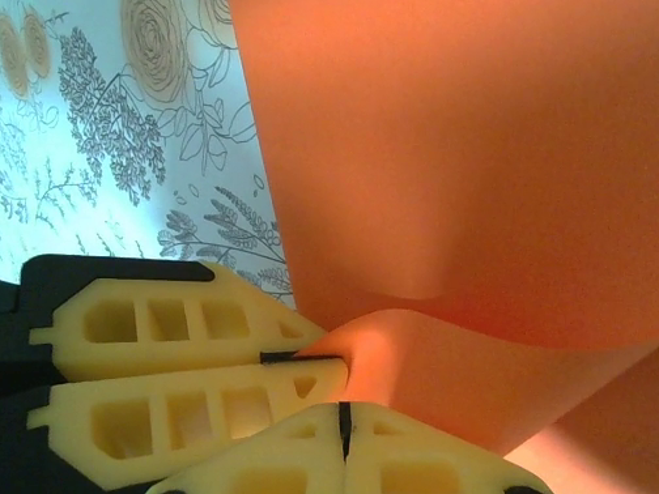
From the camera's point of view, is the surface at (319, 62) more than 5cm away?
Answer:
yes
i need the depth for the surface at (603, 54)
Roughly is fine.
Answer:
The estimated depth of the surface at (603, 54) from the camera is 7cm.
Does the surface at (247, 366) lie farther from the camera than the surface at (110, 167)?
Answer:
no
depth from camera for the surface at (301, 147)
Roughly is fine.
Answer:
In this image, the depth of the surface at (301, 147) is roughly 12cm.
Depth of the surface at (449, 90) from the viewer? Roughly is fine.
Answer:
The surface at (449, 90) appears at a camera distance of 9cm.
